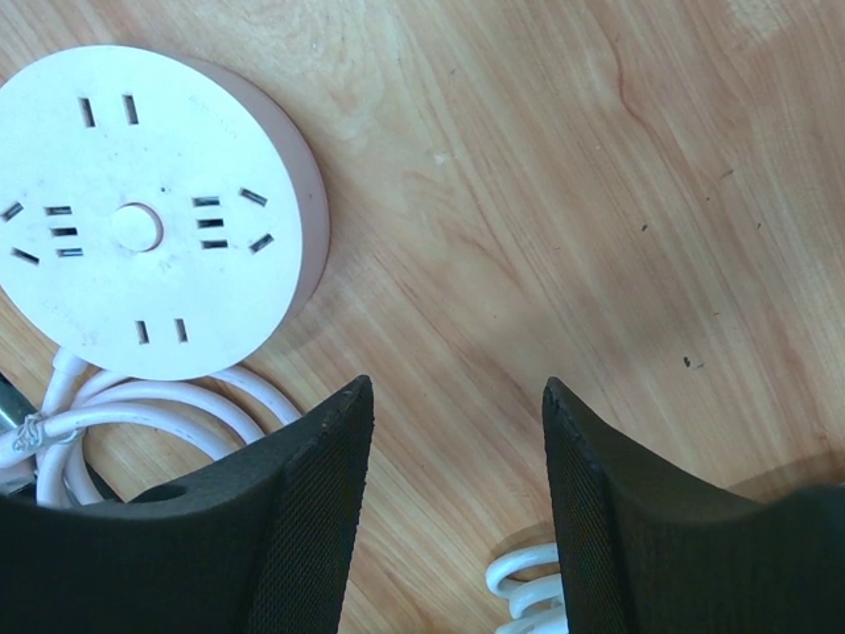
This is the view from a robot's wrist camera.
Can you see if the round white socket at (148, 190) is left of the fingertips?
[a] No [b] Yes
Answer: b
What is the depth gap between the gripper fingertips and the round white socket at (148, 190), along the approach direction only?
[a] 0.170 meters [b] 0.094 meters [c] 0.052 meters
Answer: c
